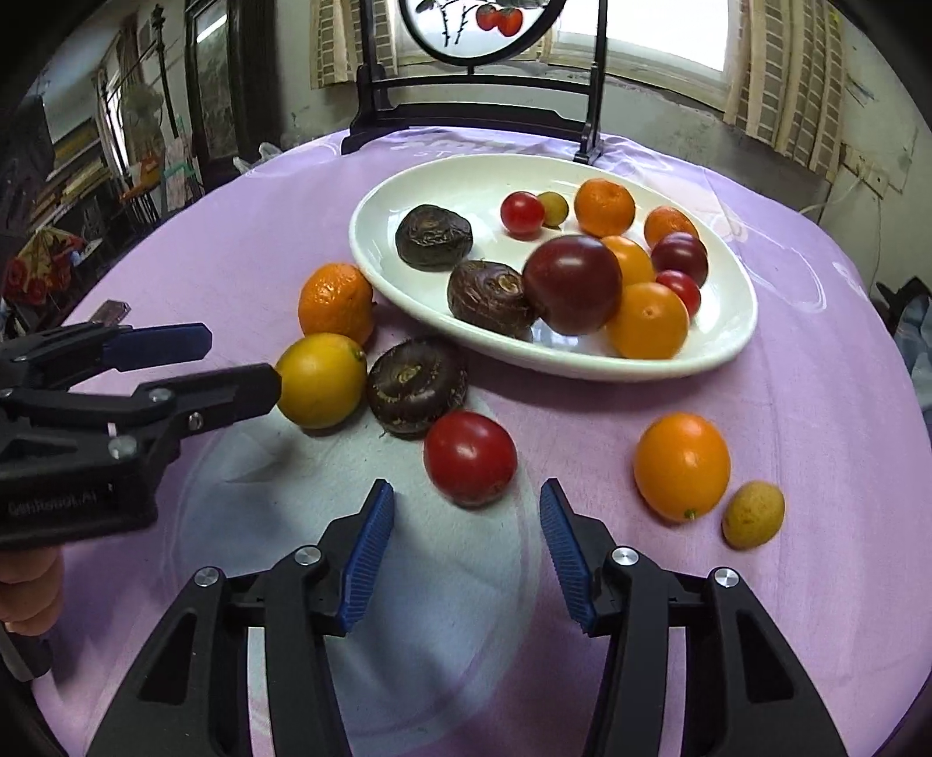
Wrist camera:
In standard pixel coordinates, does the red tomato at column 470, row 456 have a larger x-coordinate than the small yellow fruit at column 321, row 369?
yes

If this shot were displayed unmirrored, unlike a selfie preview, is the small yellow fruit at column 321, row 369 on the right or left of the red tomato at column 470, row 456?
left

